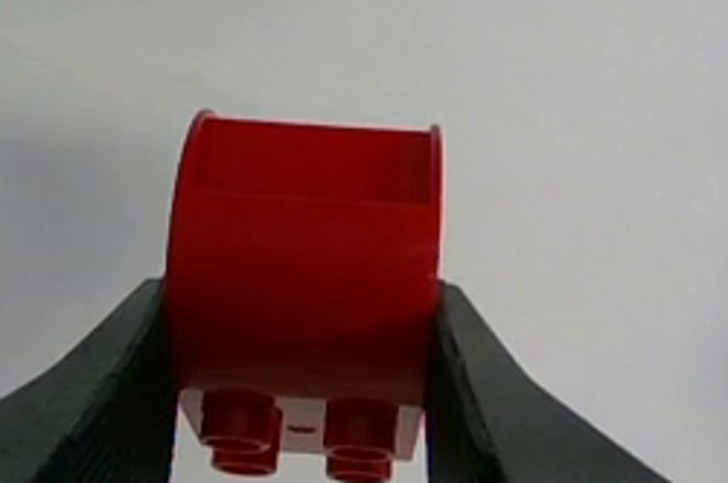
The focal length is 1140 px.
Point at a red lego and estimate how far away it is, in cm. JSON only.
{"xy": [304, 272], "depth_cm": 12.9}
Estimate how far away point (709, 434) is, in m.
0.545
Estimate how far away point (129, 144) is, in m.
0.362
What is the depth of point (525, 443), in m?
0.092
